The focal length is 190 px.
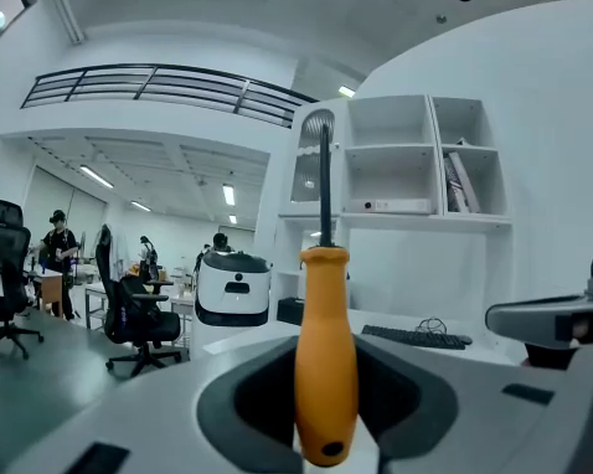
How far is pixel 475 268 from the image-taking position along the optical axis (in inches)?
28.23

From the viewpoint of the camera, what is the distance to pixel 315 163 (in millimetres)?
849

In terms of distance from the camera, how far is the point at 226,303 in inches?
47.20

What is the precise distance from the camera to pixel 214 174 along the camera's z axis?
340.5 cm

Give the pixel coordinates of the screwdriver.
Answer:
(328, 351)

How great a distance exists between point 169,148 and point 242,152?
1.13 m

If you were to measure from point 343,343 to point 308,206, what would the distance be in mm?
764

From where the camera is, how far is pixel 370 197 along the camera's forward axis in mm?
934

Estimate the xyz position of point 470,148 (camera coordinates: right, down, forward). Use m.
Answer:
(0.709, -0.388, 0.545)

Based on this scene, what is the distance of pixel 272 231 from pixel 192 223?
4.06 m

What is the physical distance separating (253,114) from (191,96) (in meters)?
0.94

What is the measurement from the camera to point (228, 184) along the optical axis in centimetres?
340.7

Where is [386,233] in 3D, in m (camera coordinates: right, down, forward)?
(0.740, -0.031, 1.433)

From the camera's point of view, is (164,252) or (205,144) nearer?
(205,144)

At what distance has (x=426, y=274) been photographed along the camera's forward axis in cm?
102.5

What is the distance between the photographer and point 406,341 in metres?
0.60

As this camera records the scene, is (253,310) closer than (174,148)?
Yes

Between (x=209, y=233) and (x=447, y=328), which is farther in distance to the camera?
(x=209, y=233)
